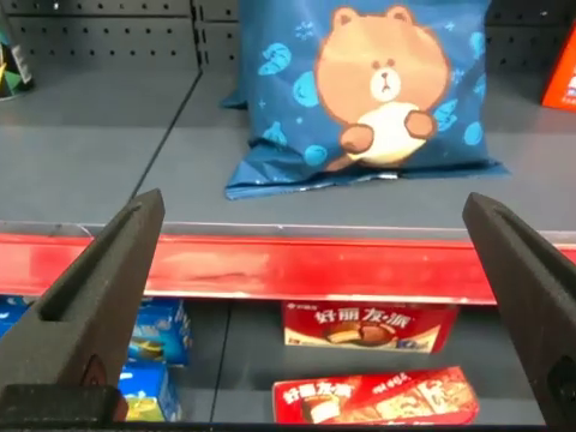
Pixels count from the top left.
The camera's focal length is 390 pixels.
Would you say the spot at pixel (137, 180) lies more than 50 centimetres from where the camera is? Yes or no?
=> No.
Please determine whether the spot at pixel (153, 144) is closer to the camera than the spot at pixel (327, 69). Yes or no?
=> No.
Which one is more distant from the lens: the spot at pixel (201, 173) or the spot at pixel (261, 84)?
=> The spot at pixel (201, 173).
Estimate the distance between the camera and the spot at pixel (417, 209). [cm] Roughly is fine. Spell it out.
=> Twenty-seven centimetres.
